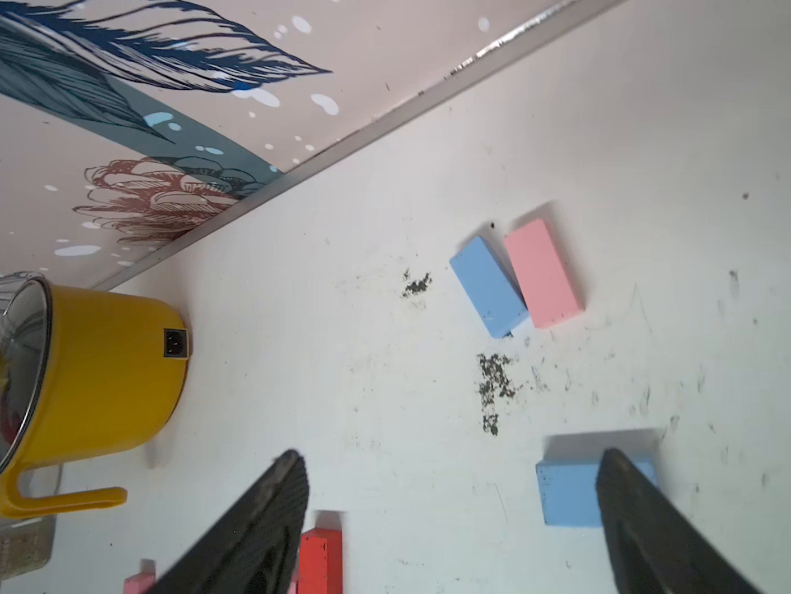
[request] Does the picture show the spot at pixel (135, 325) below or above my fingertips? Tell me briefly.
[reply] The spot at pixel (135, 325) appears above the fingertips in the picture.
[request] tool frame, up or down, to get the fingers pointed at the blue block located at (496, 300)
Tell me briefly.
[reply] The gripper should go down.
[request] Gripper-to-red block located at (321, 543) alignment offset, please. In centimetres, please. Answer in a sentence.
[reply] To point right at the red block located at (321, 543), I need to shift 9.5 cm left and 20.9 cm down.
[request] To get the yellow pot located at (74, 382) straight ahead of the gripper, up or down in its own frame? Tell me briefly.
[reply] Move the gripper down.
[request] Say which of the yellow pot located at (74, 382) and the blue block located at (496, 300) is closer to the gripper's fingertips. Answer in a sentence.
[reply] Between the yellow pot located at (74, 382) and the blue block located at (496, 300), the closer to the fingers is the blue block.
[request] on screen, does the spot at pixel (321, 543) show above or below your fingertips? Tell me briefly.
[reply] In the image, the spot at pixel (321, 543) is below the fingertips.
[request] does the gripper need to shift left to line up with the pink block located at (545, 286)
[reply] No.
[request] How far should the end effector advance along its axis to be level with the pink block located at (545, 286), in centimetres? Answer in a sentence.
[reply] Moving straight along its axis, the tool tip reaches the level of the pink block located at (545, 286) after 13.6 cm.
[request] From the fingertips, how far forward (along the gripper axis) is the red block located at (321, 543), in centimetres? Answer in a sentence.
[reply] The approach depth from the fingertips to the red block located at (321, 543) is about 9.3 cm.
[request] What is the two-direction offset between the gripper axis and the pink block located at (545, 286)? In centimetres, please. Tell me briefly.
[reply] Shift 5.6 cm right and 3.2 cm down.
